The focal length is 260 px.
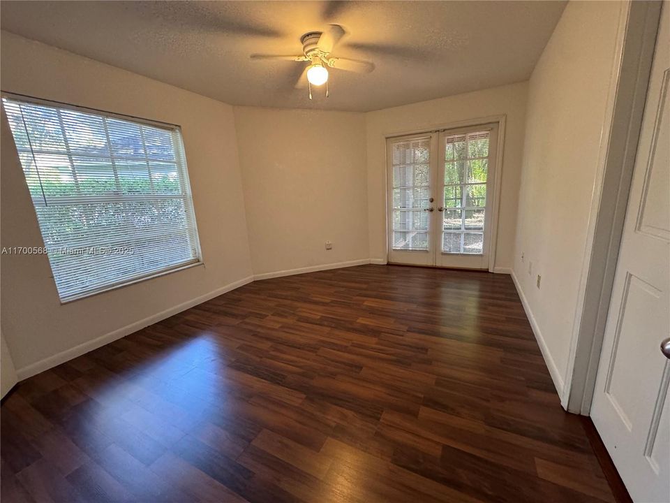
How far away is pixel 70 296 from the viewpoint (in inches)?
87.2

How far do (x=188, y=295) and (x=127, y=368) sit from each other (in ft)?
3.79

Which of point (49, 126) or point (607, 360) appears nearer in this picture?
point (607, 360)

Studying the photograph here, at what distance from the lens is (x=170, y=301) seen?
296 centimetres

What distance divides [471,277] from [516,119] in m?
2.15

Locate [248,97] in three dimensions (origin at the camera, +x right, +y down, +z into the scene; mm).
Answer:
(-1108, -1963, 3279)

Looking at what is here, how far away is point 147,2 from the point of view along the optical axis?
1.62 metres

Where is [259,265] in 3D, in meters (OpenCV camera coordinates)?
(-1.20, 0.23, 4.11)

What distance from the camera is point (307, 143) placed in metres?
3.98

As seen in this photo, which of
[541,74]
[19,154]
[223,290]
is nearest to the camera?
[19,154]

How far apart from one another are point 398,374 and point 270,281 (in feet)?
8.75

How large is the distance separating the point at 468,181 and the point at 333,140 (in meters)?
2.14

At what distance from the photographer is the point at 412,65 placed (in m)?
2.62

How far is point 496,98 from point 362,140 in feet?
6.19

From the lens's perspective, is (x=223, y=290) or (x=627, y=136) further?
(x=223, y=290)

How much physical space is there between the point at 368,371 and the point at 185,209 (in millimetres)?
2762

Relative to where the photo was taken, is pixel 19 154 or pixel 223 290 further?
pixel 223 290

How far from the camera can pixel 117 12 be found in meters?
1.69

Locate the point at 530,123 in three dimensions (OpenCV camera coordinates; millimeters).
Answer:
(2216, -1449, 2910)

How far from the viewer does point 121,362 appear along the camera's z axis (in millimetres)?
2139

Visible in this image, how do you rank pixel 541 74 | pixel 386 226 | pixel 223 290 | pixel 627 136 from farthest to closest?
1. pixel 386 226
2. pixel 223 290
3. pixel 541 74
4. pixel 627 136

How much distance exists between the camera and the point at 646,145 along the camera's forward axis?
1.04 meters

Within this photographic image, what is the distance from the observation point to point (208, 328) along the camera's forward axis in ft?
8.63
